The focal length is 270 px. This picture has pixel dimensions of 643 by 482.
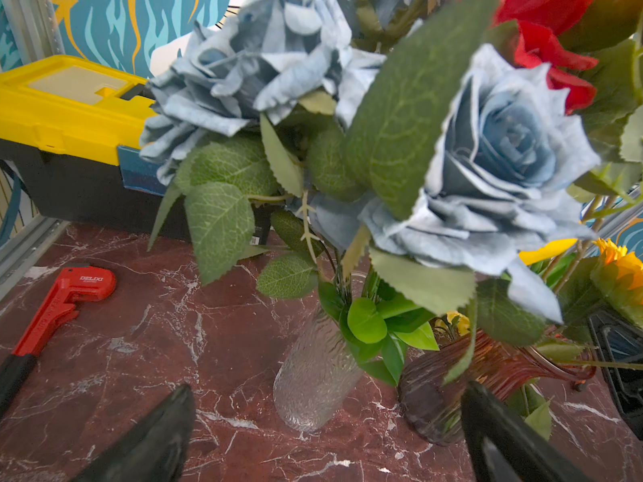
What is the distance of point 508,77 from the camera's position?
3.40 inches

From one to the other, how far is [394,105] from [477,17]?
0.019 metres

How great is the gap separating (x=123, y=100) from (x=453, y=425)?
576mm

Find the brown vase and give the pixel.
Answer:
(486, 376)

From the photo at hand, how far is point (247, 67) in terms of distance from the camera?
0.085 metres

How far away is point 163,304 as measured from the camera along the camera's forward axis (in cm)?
38.2

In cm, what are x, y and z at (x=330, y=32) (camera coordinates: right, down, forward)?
(0.3, -6.7, 9.2)

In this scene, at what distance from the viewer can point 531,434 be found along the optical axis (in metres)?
0.068

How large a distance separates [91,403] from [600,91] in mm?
463

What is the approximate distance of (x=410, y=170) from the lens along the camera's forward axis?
58 mm

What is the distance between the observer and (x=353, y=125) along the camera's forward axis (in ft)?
0.254

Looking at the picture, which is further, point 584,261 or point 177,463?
point 584,261

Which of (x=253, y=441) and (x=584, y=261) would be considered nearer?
(x=584, y=261)

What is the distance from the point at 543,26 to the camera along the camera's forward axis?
0.118m

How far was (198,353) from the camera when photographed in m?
0.353

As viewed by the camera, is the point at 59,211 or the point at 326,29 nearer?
the point at 326,29

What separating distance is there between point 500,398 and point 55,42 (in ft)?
2.391

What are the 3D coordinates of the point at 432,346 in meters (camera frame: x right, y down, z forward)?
(0.090, 0.079, 0.216)

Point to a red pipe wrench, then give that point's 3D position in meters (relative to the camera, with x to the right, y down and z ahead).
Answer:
(60, 305), at (-0.306, 0.071, 0.325)
